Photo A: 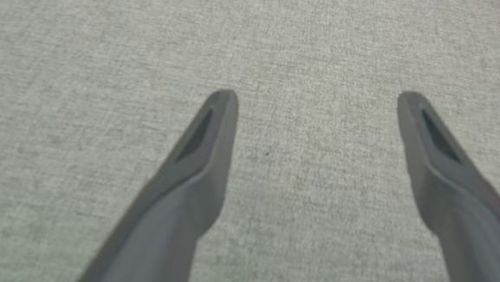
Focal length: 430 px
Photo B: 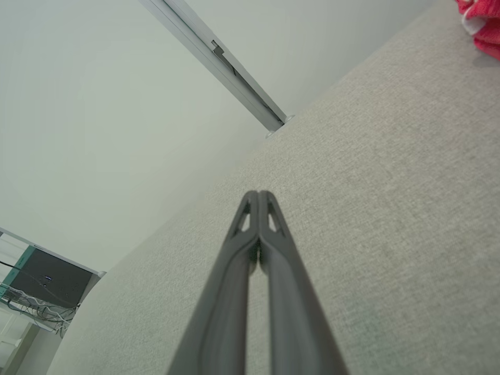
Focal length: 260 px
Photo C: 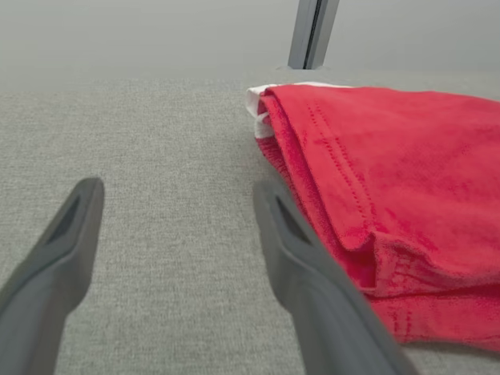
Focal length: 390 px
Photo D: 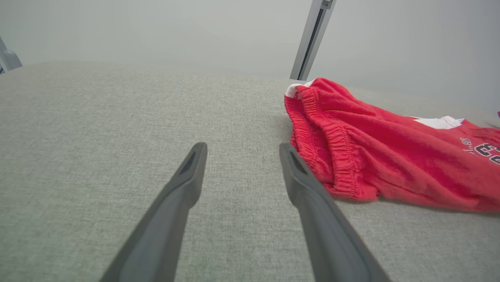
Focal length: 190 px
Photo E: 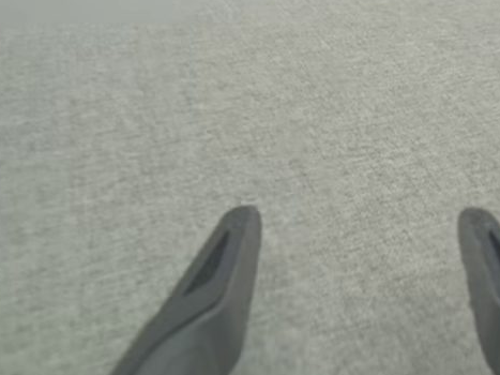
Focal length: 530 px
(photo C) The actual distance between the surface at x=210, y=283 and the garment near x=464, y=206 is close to 112 mm.
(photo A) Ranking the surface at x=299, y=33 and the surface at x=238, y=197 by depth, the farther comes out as the surface at x=299, y=33.
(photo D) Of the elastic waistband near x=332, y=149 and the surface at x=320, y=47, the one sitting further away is the surface at x=320, y=47.
